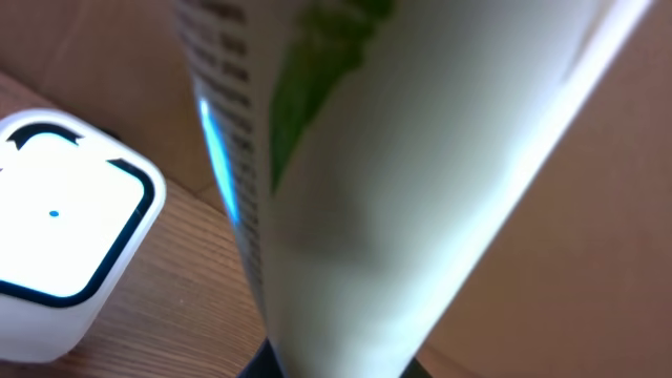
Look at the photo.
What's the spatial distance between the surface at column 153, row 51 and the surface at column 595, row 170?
31.7 cm
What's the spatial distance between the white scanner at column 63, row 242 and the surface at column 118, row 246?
2.6 cm
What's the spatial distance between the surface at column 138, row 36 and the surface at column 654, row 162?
35.2 cm
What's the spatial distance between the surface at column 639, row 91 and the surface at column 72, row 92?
38.9 cm
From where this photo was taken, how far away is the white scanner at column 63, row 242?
17.9 cm
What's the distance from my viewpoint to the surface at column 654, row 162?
22.3 cm
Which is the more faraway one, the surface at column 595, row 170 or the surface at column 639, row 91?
the surface at column 595, row 170
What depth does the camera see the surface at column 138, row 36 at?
22.3 cm
